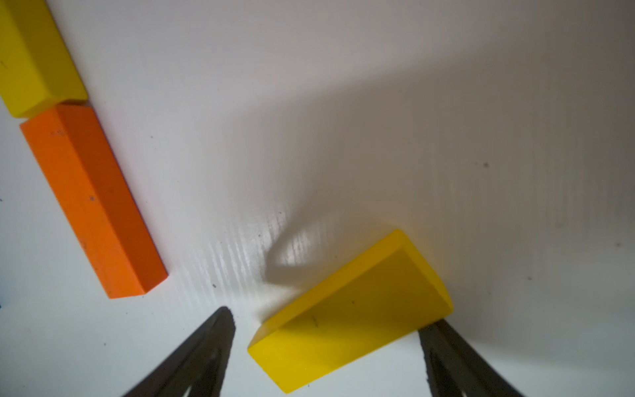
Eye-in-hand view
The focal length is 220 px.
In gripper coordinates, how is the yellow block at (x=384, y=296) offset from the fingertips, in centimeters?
right: 2.4 centimeters, up: 1.6 centimeters, back: 0.1 centimeters
